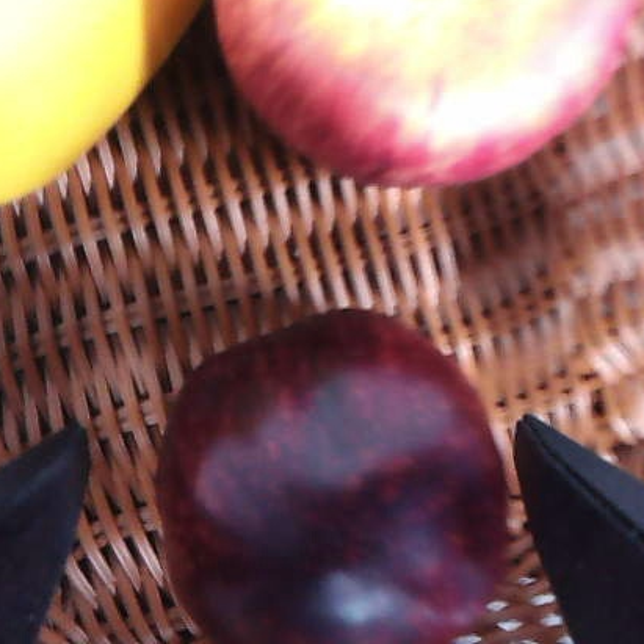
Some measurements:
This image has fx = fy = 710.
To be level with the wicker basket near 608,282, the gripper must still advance 3.8 centimeters.
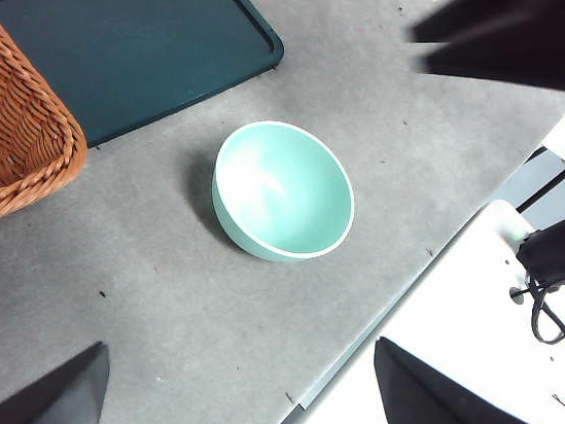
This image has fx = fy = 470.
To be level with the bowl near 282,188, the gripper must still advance 32.2 centimeters.
